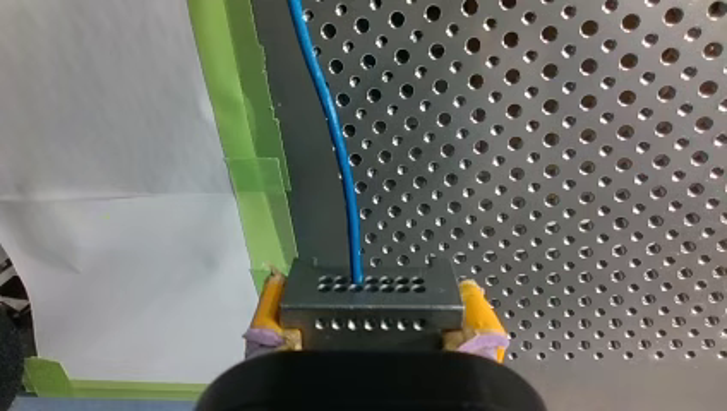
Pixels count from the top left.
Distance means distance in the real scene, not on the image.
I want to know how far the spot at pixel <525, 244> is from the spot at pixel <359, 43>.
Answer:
~16.6 centimeters
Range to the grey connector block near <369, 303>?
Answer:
~11.2 centimeters
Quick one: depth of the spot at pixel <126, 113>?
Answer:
~35.7 centimeters
